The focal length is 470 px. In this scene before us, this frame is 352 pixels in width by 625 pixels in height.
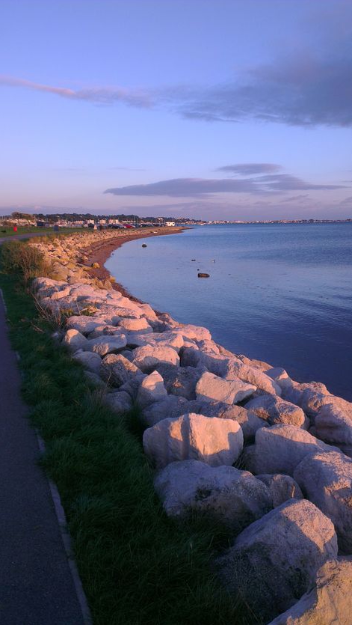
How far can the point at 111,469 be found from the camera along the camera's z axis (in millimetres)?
4639

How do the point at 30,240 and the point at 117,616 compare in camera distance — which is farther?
the point at 30,240

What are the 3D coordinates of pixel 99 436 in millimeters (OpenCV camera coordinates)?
(-862, 1395, 5275)

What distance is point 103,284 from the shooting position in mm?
21077

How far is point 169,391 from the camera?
710 cm

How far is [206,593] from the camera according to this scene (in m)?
3.07

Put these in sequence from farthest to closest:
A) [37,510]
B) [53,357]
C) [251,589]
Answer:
[53,357] > [37,510] > [251,589]

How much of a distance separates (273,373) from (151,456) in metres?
4.53

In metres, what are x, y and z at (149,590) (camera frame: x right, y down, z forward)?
(-0.18, 1.89, 3.17)

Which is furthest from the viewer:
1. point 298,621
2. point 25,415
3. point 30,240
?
point 30,240

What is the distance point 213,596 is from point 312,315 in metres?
17.3

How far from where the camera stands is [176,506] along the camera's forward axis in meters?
4.05

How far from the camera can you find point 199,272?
119 feet

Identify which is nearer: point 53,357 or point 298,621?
point 298,621

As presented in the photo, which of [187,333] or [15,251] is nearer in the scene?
[187,333]

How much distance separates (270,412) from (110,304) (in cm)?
816

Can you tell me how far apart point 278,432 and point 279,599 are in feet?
6.82

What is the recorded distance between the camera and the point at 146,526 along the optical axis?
12.6 feet

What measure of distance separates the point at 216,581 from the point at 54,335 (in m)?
6.98

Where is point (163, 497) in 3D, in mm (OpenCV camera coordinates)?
(-115, 1674, 4229)

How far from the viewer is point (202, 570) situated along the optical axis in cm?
332

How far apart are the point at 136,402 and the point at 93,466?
75.4 inches

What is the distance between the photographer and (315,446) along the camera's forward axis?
5.16m
